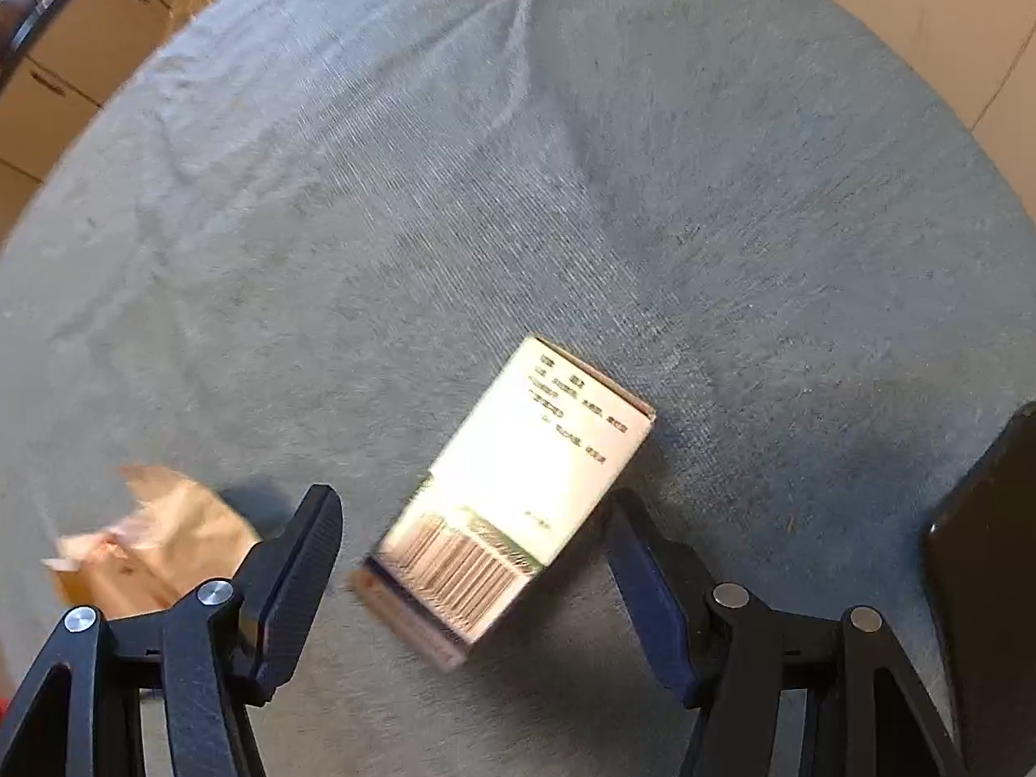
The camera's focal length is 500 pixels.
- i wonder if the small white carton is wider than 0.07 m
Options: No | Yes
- No
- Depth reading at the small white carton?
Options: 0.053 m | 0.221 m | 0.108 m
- 0.108 m
